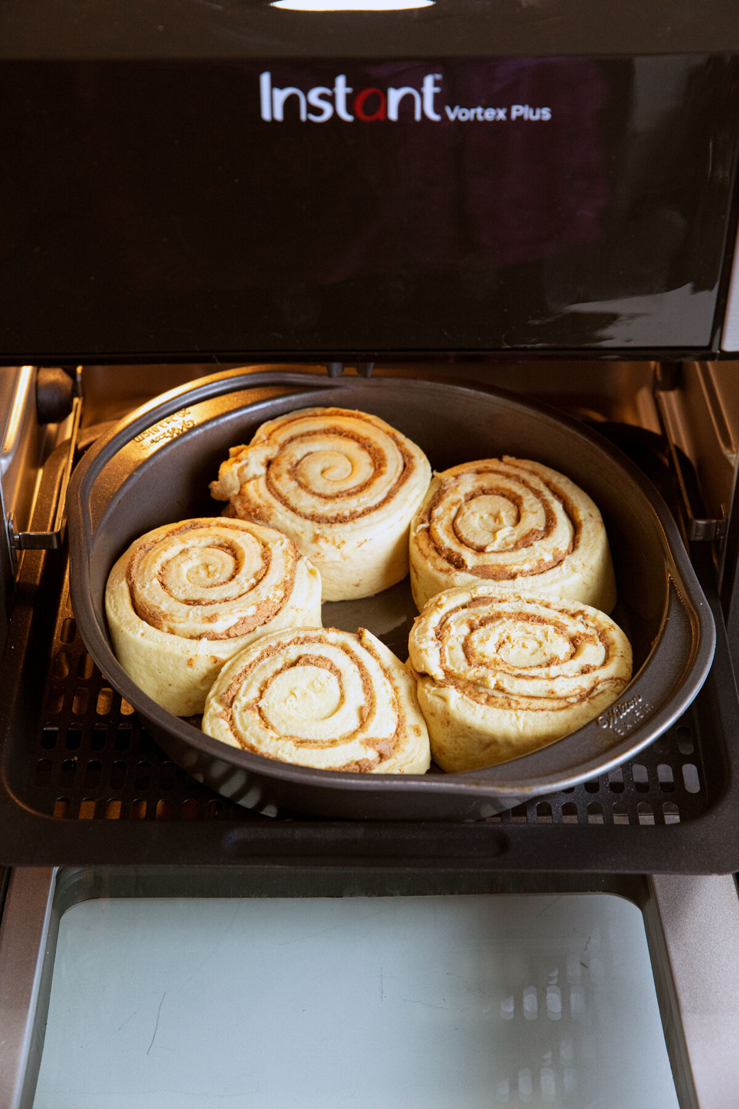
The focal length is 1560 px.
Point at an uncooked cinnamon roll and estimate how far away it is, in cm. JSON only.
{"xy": [320, 703], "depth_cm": 55.6}
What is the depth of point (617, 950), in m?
0.54
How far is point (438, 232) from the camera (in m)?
0.51
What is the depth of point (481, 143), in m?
0.50
